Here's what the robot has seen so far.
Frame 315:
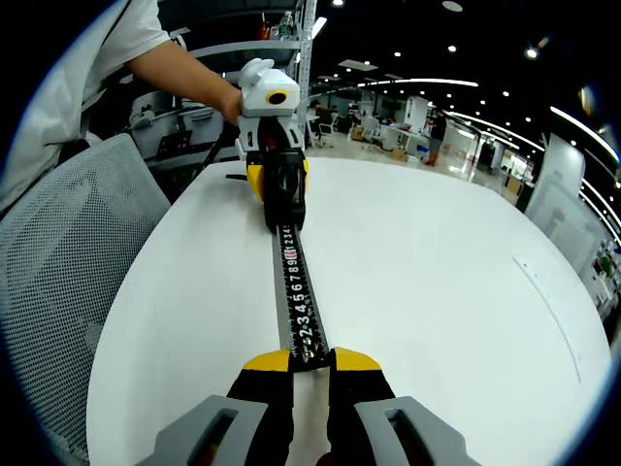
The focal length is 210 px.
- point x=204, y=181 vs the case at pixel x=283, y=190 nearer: the case at pixel x=283, y=190
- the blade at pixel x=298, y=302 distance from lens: 5 inches
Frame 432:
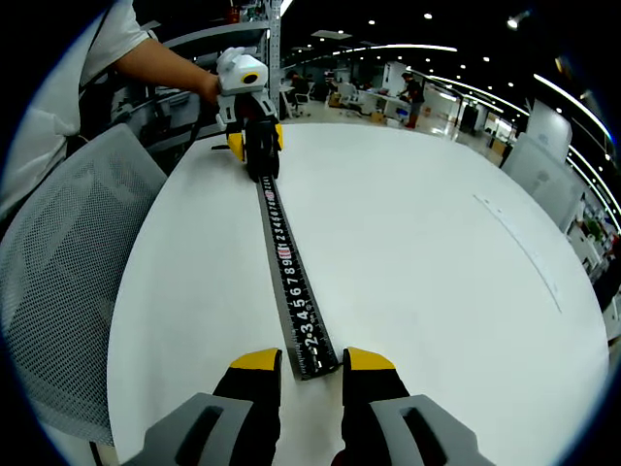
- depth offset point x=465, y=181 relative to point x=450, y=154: -5 inches
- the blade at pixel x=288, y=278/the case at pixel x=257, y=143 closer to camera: the blade
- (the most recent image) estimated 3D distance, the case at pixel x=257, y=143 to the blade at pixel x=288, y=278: 8 inches
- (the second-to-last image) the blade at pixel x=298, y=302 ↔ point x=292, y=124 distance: 10 inches
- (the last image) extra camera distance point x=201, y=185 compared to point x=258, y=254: 4 inches
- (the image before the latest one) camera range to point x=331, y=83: 174 inches
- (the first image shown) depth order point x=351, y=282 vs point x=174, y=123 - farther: point x=174, y=123
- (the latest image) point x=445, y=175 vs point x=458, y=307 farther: point x=445, y=175
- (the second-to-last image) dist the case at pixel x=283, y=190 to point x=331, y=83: 241 inches
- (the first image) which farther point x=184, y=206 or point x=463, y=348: point x=184, y=206
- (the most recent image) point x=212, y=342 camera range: 5 inches
